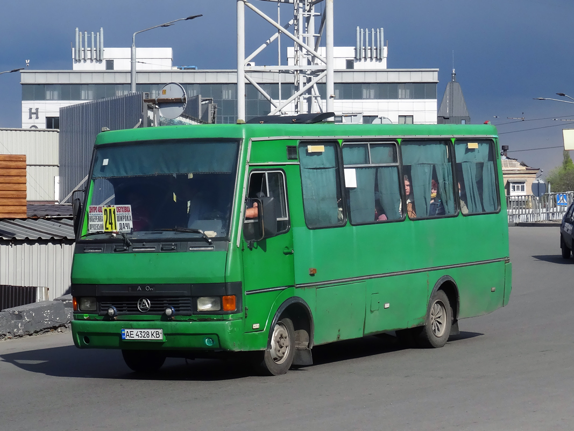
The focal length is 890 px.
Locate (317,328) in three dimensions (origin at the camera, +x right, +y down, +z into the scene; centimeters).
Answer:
(32, 120, 949)

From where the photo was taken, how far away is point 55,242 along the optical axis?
64.0ft

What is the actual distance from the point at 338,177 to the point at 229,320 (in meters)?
2.50

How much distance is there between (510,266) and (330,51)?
1001 centimetres

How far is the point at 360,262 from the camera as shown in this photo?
1021cm

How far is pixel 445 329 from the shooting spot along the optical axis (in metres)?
11.7

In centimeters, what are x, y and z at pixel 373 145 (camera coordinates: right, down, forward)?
(104, -84, 1071)

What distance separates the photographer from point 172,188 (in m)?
8.87

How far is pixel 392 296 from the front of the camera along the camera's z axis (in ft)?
35.1

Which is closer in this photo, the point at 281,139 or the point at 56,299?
the point at 281,139

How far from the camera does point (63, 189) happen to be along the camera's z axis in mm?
50146

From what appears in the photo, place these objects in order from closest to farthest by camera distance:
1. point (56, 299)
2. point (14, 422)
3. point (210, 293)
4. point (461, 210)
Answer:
point (14, 422) → point (210, 293) → point (461, 210) → point (56, 299)

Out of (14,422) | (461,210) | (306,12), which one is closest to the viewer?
(14,422)

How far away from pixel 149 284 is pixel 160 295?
0.15 meters

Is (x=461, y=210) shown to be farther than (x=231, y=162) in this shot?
Yes

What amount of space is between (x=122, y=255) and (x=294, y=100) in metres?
15.7

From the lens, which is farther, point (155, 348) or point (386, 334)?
point (386, 334)

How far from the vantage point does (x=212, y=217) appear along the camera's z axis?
339 inches

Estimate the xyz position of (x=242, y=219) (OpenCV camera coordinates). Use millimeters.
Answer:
(-426, 34, 8608)

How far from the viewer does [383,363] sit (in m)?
9.96

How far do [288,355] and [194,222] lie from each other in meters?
1.72

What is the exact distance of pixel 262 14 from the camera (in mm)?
22076

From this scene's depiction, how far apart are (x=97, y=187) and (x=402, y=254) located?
3.82m
